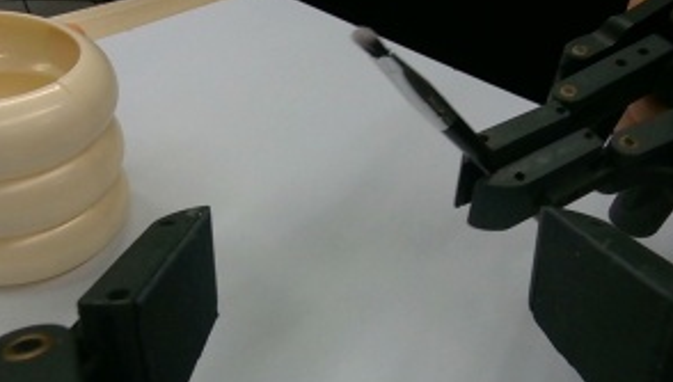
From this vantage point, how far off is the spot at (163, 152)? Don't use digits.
Thirteen inches

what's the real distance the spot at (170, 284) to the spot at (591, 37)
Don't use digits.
Seven inches

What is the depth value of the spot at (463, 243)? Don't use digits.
Thirteen inches

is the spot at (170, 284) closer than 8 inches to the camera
Yes

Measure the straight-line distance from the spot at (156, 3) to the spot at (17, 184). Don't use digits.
Sixteen inches

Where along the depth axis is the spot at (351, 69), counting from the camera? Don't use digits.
Nineteen inches

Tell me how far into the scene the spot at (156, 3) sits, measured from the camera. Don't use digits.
Twenty-two inches

